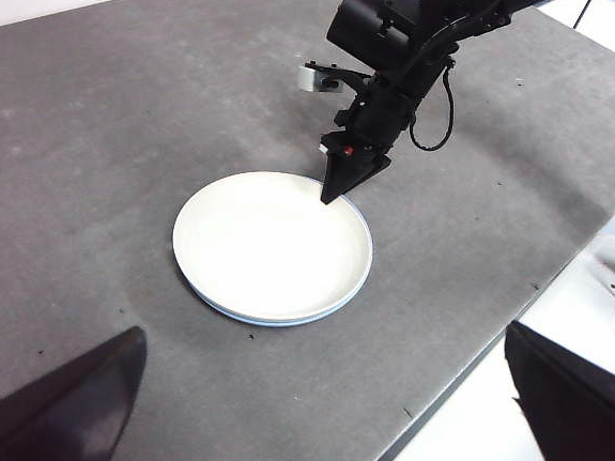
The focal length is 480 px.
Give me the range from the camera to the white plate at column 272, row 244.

20.9 inches

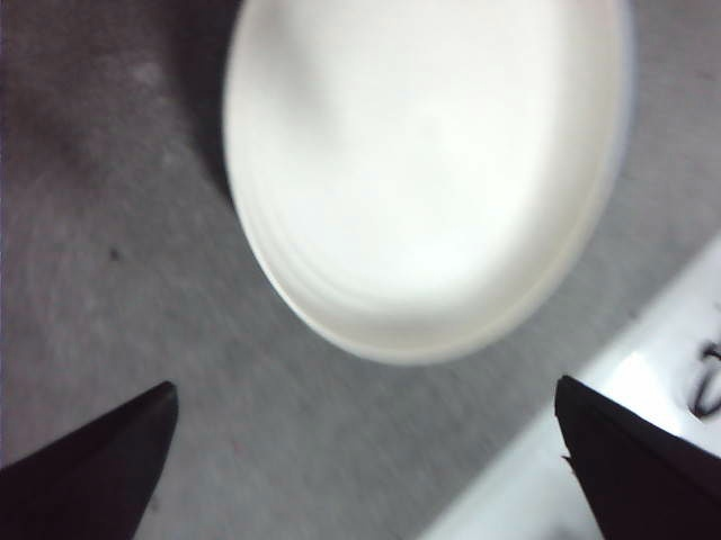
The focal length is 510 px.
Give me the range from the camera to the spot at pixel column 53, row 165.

7.1 inches

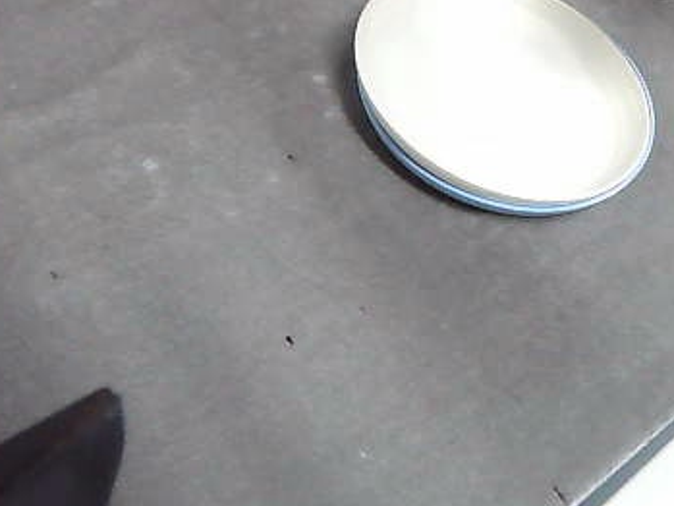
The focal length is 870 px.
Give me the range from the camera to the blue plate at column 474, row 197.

20.4 inches

